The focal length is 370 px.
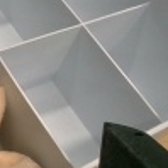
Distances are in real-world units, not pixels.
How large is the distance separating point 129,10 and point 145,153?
180mm

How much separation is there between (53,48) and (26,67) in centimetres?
1.9

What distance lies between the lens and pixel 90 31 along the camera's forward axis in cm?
24.0

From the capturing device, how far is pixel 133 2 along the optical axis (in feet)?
0.907

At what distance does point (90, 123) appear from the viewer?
24.9 cm

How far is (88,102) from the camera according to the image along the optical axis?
24.5 centimetres

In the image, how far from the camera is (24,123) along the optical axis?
0.614ft

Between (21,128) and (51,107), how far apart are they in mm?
64

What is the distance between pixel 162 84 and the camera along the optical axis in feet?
0.894

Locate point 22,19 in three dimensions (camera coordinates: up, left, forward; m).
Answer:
(0.047, 0.044, 0.271)

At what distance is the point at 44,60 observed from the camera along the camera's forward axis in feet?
0.769

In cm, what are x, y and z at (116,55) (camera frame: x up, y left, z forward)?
(2.0, -2.1, 28.7)

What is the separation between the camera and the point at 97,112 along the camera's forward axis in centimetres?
24.2

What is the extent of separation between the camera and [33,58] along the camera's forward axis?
0.222 m

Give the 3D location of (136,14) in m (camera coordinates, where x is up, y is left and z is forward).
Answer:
(0.045, -0.032, 0.265)
